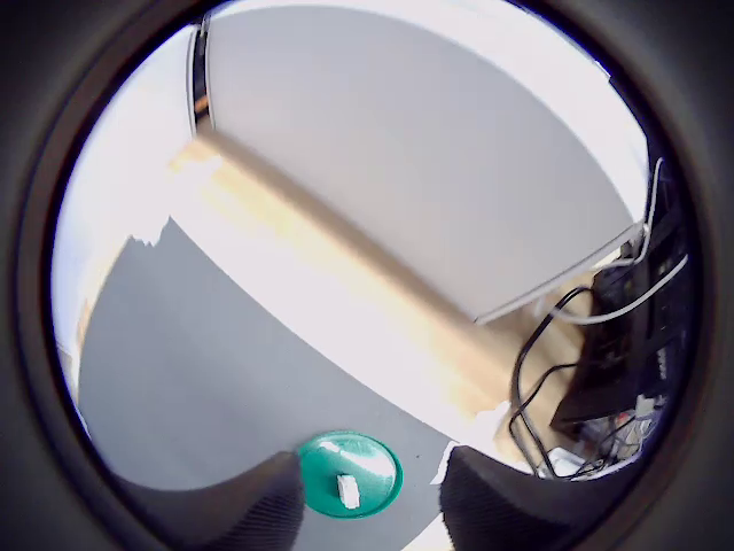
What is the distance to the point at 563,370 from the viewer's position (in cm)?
26.9

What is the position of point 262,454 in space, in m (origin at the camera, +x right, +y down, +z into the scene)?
(-0.082, 0.128, 0.196)

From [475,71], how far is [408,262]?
0.18 m

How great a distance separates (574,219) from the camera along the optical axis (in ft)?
0.39

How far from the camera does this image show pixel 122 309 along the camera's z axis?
200 mm

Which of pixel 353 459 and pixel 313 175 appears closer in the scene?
pixel 353 459

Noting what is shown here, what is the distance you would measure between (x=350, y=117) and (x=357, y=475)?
0.802 feet

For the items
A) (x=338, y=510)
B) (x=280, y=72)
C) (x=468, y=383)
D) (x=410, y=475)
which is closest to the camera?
(x=280, y=72)

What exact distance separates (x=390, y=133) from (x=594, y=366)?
0.922 ft

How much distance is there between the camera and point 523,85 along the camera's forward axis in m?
0.08

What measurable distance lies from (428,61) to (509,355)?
0.25m

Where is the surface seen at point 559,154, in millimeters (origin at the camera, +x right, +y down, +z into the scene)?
(79, -55, 98)

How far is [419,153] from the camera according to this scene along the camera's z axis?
0.16 metres

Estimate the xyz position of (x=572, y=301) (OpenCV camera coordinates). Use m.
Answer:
(0.233, 0.019, 0.298)

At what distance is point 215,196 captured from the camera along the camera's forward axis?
0.833 ft

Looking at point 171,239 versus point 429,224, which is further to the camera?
point 171,239

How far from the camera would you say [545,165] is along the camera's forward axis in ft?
0.36

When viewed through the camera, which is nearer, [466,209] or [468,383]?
[466,209]

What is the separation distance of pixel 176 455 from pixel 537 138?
32.3 cm

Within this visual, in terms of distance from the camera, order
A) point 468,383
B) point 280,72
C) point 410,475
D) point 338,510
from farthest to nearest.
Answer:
point 468,383 > point 410,475 > point 338,510 > point 280,72

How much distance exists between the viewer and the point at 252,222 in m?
0.25

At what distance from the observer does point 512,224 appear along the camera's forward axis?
0.15 metres

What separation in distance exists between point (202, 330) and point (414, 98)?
0.22 m
